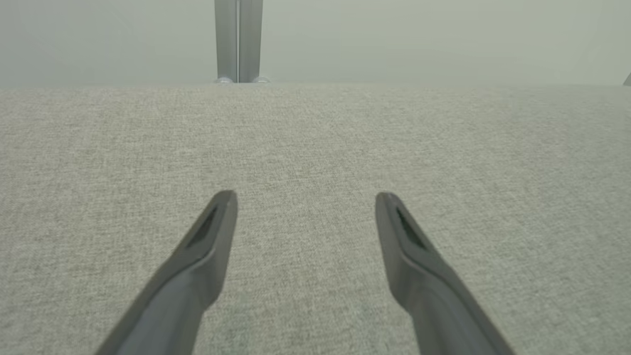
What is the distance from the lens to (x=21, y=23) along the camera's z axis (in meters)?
0.459

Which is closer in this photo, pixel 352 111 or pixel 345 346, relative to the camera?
pixel 345 346

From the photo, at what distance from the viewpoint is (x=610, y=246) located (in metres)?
0.187

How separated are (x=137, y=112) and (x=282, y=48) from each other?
41.0 cm

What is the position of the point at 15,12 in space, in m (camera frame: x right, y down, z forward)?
(-0.418, -0.231, 0.449)

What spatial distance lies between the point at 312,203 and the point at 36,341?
0.404ft

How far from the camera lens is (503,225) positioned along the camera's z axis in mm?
186

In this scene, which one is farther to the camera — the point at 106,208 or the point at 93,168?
the point at 93,168

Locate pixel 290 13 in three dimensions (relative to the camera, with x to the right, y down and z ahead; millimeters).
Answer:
(-41, -267, 567)

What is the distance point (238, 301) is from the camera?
0.129m

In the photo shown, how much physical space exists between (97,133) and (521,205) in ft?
0.830

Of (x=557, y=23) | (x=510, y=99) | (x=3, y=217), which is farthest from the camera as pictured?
(x=557, y=23)

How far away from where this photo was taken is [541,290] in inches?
6.16

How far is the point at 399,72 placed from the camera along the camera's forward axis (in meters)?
0.694

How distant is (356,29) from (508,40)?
1.104ft

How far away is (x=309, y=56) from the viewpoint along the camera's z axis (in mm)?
620

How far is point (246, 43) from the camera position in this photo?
1.889ft

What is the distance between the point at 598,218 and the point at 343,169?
0.488ft

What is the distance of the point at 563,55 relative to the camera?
794 mm

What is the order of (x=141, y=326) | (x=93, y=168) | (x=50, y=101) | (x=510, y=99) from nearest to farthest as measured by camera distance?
(x=141, y=326), (x=93, y=168), (x=50, y=101), (x=510, y=99)

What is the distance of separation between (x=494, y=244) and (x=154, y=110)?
0.740ft

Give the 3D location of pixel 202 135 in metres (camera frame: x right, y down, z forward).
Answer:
(-0.072, -0.027, 0.216)
